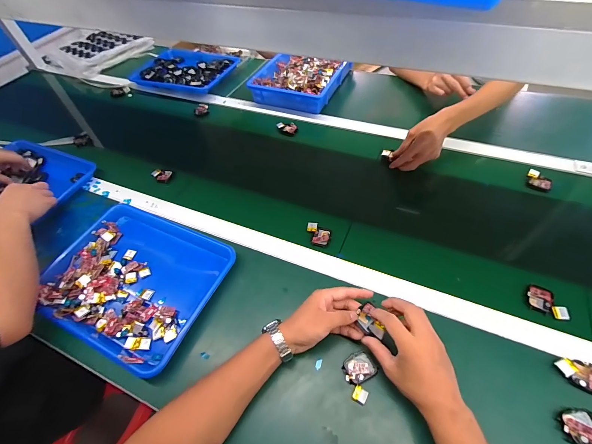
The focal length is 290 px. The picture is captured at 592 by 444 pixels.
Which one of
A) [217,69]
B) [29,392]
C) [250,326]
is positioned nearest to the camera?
[250,326]

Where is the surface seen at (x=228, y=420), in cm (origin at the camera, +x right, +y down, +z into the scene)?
(-9.0, 26.4, 38.5)

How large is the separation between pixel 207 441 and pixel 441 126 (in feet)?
2.300

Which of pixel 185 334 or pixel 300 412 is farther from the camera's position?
pixel 185 334

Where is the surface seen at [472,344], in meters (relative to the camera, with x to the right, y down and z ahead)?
(0.282, 0.195, 0.463)

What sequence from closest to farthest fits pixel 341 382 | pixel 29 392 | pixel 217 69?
pixel 341 382, pixel 29 392, pixel 217 69

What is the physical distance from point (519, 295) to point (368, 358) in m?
0.285

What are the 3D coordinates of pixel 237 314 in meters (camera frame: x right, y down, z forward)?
(-0.100, 0.160, 0.500)

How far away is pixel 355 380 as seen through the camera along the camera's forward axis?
1.381 feet

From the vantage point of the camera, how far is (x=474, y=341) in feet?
1.517

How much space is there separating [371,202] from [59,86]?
134.9cm

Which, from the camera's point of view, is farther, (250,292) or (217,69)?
(217,69)

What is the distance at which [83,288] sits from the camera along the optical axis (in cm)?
52.4

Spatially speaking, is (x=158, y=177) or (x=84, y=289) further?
(x=158, y=177)

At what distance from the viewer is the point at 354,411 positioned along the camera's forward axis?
15.95 inches

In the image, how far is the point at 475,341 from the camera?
1.516 feet

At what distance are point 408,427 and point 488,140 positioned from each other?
800mm

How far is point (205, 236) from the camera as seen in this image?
56.8cm

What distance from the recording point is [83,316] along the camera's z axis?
0.503m

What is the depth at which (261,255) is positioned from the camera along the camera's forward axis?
1.810 feet

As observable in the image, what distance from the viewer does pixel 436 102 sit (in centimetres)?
81.1

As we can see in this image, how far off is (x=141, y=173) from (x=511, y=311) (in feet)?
2.669

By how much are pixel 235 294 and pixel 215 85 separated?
2.320 feet
